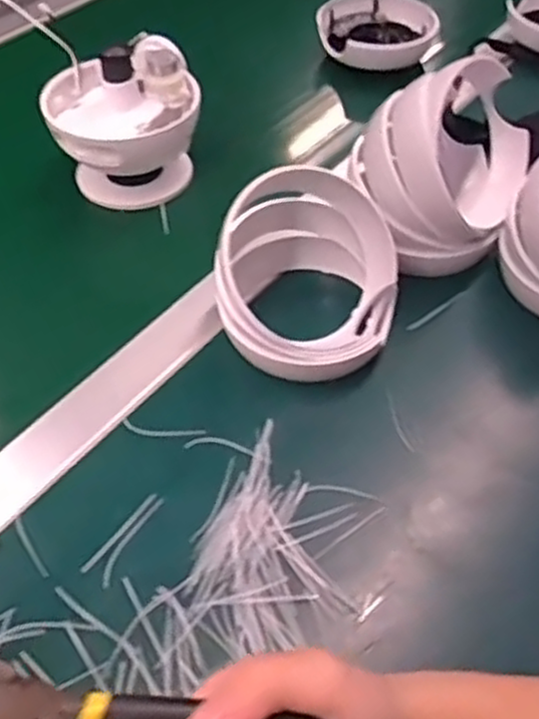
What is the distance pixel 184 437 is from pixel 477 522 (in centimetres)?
17.5

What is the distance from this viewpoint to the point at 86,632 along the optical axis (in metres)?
0.393

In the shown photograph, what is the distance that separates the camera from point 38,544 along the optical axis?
0.423 metres

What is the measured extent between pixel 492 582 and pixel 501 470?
0.062 m

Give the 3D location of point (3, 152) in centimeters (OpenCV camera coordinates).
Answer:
(-33.2, -26.1, 95.6)

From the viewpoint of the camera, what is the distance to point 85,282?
3.373 feet

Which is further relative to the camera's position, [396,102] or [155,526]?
[396,102]

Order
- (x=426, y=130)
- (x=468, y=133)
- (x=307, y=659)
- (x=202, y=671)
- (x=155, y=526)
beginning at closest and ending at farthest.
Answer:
(x=307, y=659), (x=202, y=671), (x=155, y=526), (x=426, y=130), (x=468, y=133)

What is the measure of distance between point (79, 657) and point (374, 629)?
0.144 m

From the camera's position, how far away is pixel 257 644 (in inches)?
15.23

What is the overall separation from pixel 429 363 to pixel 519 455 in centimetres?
8.5

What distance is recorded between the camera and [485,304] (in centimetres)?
54.2

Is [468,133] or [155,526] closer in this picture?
[155,526]

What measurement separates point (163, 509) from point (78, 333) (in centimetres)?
66.2

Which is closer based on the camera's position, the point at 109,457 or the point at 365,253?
the point at 109,457

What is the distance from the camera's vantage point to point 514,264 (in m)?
0.516

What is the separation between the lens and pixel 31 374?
1.081 m

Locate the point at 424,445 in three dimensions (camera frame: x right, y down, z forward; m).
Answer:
(0.093, 0.051, 0.463)

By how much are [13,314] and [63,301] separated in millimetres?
70

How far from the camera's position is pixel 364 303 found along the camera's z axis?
51.1 centimetres

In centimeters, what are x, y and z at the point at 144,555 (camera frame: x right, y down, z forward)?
(-6.6, 10.2, 41.8)

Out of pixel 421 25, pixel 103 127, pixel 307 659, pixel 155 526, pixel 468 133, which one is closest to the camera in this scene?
pixel 307 659

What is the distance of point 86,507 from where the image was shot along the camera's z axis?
437mm
